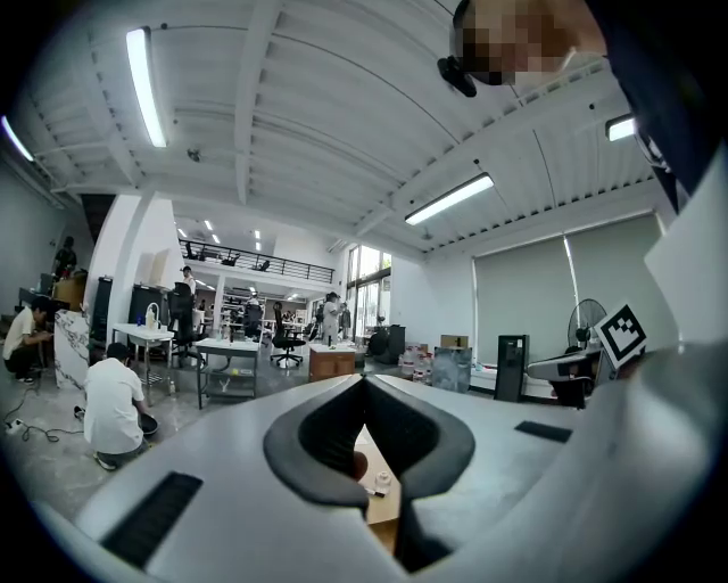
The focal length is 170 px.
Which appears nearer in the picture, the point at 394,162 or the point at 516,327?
the point at 394,162

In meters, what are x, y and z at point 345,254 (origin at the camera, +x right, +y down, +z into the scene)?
(-0.721, -1.417, 6.414)

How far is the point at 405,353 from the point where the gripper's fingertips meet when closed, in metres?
3.529

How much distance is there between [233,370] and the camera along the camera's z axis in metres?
1.676

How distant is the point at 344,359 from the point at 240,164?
276.5cm

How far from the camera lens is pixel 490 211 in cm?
222.2

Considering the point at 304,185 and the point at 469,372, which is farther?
the point at 469,372

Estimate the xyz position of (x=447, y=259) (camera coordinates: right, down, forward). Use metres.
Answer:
(1.864, -0.734, 3.600)

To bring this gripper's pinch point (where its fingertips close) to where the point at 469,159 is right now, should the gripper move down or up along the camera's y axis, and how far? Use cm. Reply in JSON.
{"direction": "up", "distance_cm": 150.4}

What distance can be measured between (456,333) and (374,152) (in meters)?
3.338

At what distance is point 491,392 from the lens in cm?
229.5

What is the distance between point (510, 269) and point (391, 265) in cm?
322.3

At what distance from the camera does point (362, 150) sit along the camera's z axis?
153.6 centimetres

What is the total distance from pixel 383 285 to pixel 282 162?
4623 mm

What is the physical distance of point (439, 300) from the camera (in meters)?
3.646

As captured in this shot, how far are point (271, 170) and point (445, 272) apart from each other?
3678 mm

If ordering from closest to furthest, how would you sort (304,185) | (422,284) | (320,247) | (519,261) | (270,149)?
(270,149), (304,185), (519,261), (422,284), (320,247)

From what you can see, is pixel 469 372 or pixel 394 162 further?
pixel 469 372

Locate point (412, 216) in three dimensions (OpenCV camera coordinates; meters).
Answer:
(0.634, -0.989, 2.122)

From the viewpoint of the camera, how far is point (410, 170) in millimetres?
1755

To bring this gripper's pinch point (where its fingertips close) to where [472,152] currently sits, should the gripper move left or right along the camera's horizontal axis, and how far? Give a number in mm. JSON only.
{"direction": "right", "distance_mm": 1055}

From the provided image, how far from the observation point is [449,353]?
265.8cm

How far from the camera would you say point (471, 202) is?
6.986 feet

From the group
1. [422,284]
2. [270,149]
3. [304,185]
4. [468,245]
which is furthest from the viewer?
[422,284]

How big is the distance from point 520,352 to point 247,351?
340.3 centimetres

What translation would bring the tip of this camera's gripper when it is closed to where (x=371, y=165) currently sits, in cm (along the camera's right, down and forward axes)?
(7.6, -153.1, 164.1)

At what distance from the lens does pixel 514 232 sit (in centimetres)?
240.7
